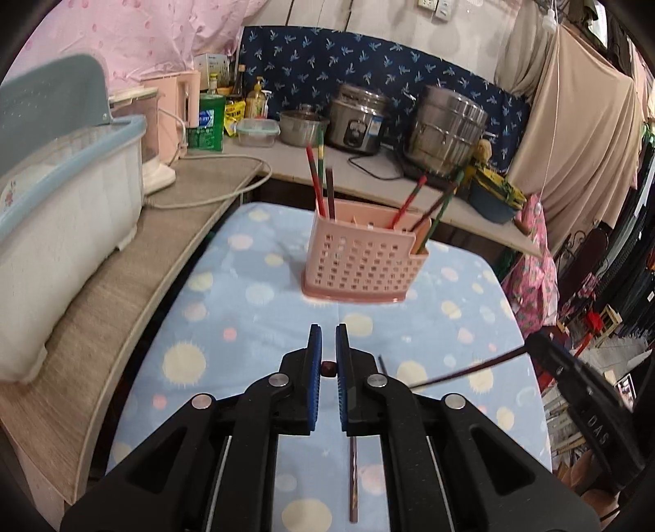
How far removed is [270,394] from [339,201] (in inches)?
12.61

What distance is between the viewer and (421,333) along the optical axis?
389mm

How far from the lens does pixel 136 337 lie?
0.225m

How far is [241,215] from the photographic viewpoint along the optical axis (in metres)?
0.527

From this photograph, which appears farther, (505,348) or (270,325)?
(505,348)

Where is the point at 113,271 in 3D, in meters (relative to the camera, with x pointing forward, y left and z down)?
(0.265, 0.310, 0.010)

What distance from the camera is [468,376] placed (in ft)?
1.108

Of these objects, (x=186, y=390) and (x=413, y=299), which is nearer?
(x=186, y=390)

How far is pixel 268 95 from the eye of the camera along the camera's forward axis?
0.994 m

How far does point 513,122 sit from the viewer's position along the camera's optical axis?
2.731 ft

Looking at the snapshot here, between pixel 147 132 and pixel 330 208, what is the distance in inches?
18.64

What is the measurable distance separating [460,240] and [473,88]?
30.13 inches

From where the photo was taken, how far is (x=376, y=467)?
0.224 m

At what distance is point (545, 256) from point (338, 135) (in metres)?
1.027

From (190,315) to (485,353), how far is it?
49.8cm

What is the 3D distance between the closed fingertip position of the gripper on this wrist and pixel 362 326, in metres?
0.261

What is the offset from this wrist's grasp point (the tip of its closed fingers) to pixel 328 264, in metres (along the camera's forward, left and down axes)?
(0.229, 0.000, -0.036)

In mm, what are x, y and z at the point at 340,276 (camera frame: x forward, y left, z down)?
(376, -18, 16)

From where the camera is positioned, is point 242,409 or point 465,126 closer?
point 242,409

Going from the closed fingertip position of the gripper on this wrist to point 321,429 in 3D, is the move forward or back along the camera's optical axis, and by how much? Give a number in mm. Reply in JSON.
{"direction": "forward", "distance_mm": 123}

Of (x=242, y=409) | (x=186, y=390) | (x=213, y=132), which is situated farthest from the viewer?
(x=213, y=132)

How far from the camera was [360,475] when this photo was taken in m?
0.215

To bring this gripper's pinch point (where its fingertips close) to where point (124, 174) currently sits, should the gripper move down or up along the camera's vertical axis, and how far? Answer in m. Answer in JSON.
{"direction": "up", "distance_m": 0.151}

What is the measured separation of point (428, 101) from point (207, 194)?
761mm

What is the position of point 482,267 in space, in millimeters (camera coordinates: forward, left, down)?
(591, -417, 5)

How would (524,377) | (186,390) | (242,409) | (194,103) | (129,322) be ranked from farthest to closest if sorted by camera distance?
(194,103), (524,377), (186,390), (129,322), (242,409)

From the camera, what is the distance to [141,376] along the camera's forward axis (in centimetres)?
23.8
